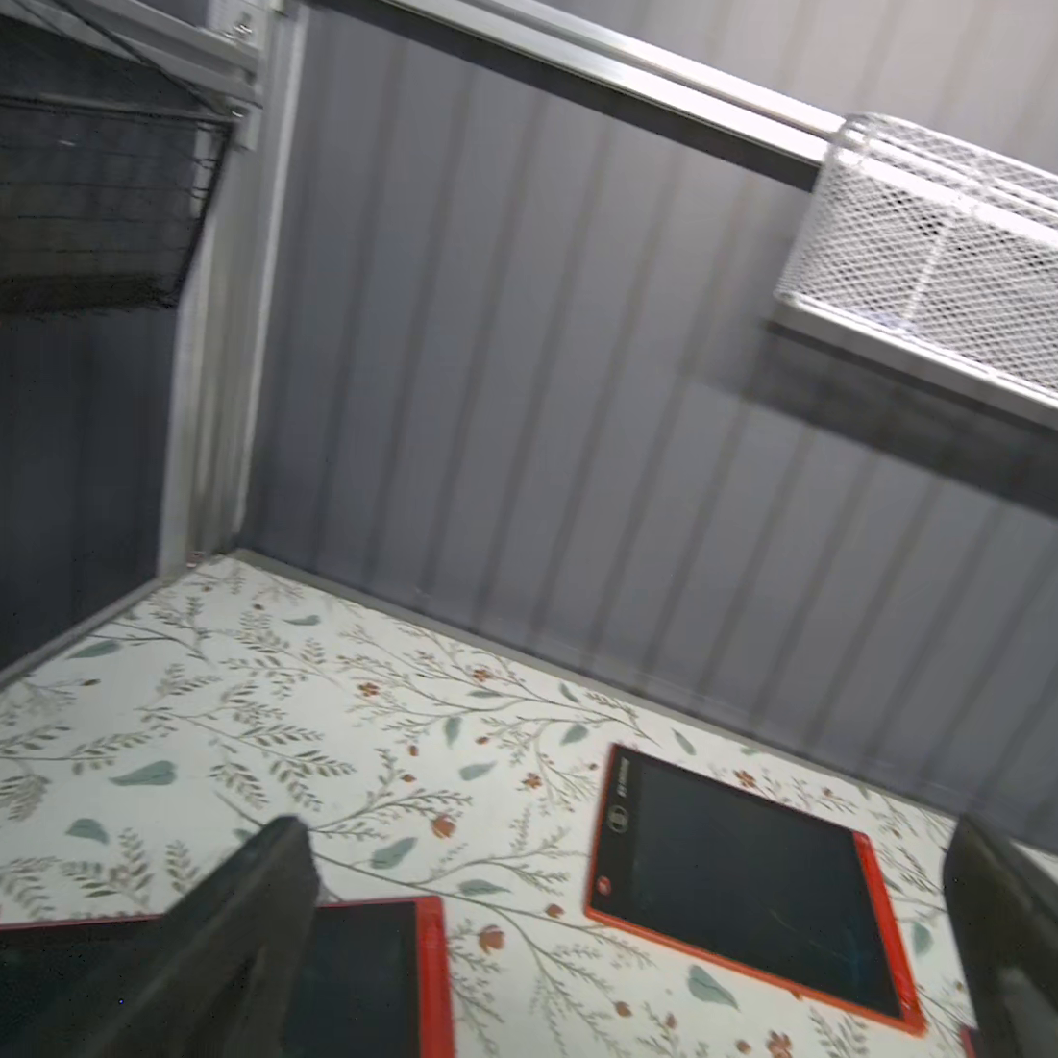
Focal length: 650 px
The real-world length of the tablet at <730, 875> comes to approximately 22.3cm.
